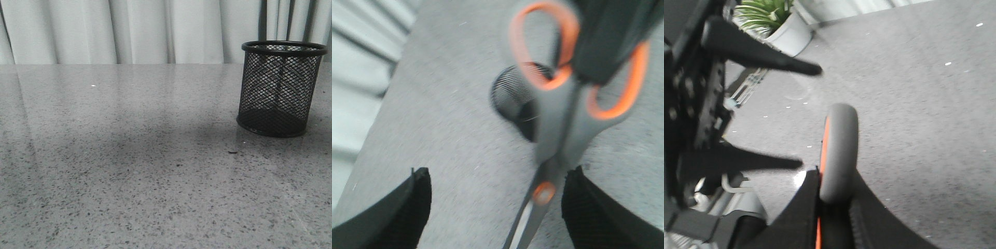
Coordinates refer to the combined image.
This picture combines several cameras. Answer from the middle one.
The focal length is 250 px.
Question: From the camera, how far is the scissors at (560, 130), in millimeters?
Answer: about 146 millimeters

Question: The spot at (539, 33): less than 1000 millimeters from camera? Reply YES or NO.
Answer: YES

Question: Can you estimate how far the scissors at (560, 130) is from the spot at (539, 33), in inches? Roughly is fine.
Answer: about 14 inches

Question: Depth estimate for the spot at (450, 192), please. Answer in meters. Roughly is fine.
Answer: about 0.41 meters

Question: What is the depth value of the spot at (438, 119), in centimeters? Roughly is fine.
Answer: about 48 centimeters

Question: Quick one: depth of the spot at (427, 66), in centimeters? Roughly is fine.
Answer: about 56 centimeters

